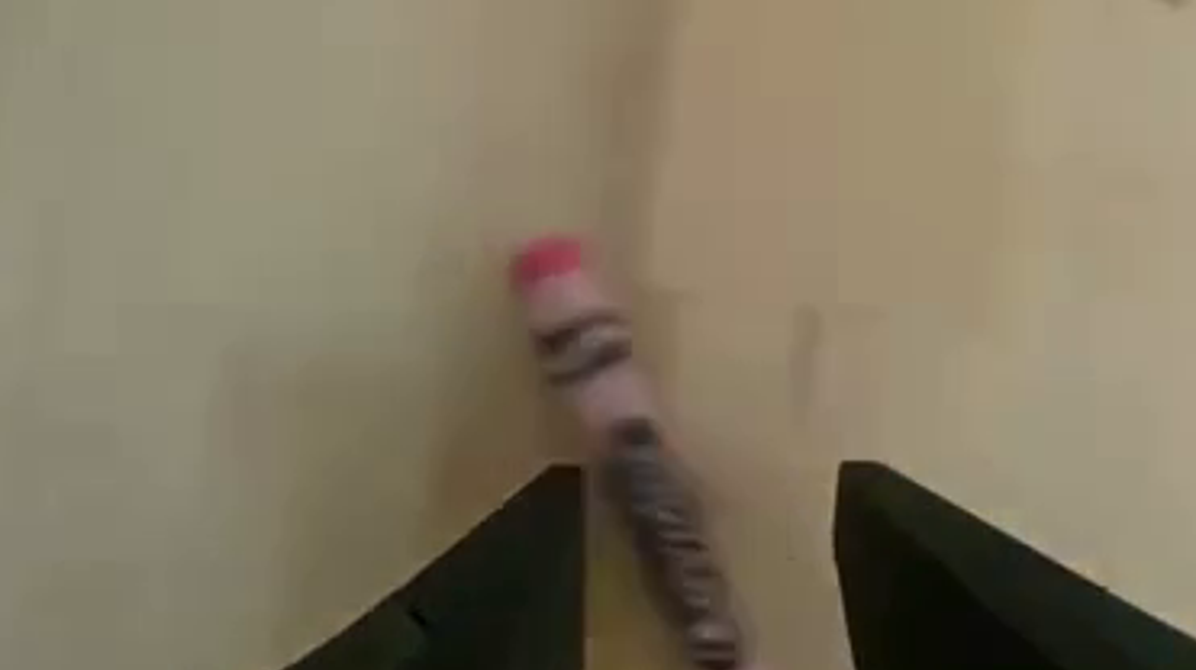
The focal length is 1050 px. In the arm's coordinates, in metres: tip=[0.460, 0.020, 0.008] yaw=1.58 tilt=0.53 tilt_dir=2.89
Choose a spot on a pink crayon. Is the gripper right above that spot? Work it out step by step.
Pink crayon: pixel (572, 314)
Going straight down, the gripper lands at: (705, 497)
Gap right in the picture: about -0.016 m
Gap up in the picture: about 0.021 m
Picture right, in the arm's axes = (cos(yaw), sin(yaw)) = (cos(1.58), sin(1.58)) = (-0.009, 1.000)
Picture up, in the arm's axes = (-sin(yaw), cos(yaw)) = (-1.000, -0.009)
Move = gap right * picture right + gap up * picture up = -0.016 * (-0.009, 1.000) + 0.021 * (-1.000, -0.009) = (-0.021, -0.016) m
Target = tip + move = (0.460, 0.020) + (-0.021, -0.016) = (0.439, 0.004) m
Distance to move = sqrt((-0.021)^2 + (-0.016)^2) = 0.026 m
Lined up (within 0.02 m)? 0.026 >= 0.02, so no
